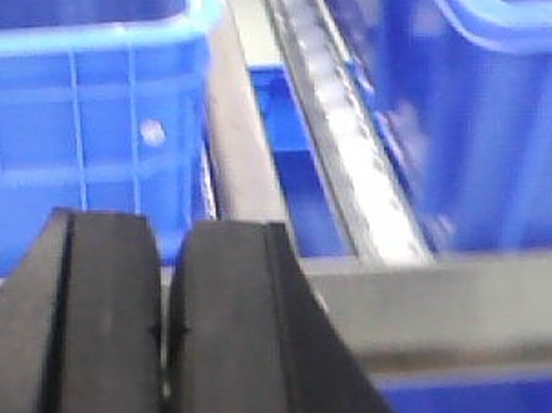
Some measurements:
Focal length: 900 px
How far into the scene is point column 505, row 72, counting from the camera in inches? Approximately 17.0 inches
How far back from the lens is point column 101, row 130 in inches? Approximately 16.2 inches
Of point column 55, row 227 and point column 88, row 163, which one is farther from the camera? Point column 88, row 163
